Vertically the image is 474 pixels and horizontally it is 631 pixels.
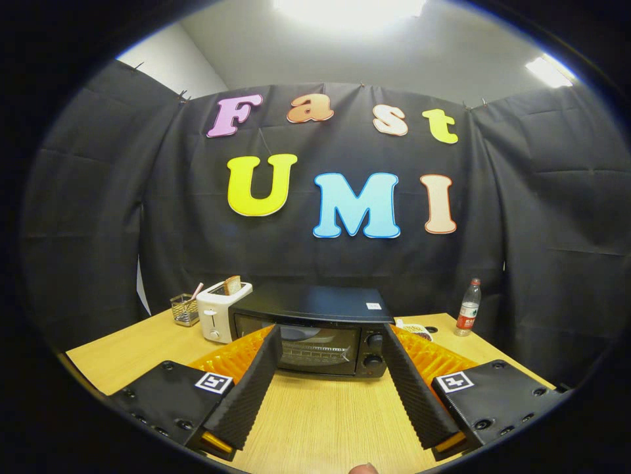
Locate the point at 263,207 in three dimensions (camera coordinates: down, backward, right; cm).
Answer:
(-14.5, -90.6, -22.7)

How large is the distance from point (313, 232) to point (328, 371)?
2.048 feet

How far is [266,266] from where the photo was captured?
891 millimetres

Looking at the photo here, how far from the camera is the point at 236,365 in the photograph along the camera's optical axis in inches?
3.40

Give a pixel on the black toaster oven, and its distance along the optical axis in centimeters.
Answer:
(317, 329), 35.5 centimeters

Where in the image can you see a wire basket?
(185, 309)

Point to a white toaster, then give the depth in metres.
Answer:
(219, 309), 0.471 metres

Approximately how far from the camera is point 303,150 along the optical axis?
3.021 feet

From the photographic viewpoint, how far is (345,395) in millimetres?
307

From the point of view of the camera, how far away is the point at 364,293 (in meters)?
0.517

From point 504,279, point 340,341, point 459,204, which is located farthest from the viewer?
point 459,204

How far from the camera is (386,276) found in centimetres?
85.1

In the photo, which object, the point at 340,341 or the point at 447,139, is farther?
the point at 447,139

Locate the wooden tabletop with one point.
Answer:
[330, 421]

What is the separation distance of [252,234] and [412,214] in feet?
2.275

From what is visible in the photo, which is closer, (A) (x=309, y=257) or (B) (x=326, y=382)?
(B) (x=326, y=382)

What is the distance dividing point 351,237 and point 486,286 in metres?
0.683

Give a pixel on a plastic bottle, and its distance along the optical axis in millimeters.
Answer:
[468, 308], 483 millimeters

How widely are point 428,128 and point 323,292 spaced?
41.76 inches

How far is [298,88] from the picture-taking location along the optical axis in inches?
38.11

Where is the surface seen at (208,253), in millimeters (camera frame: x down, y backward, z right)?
(82, -901, -495)

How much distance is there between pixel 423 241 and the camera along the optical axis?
33.29 inches
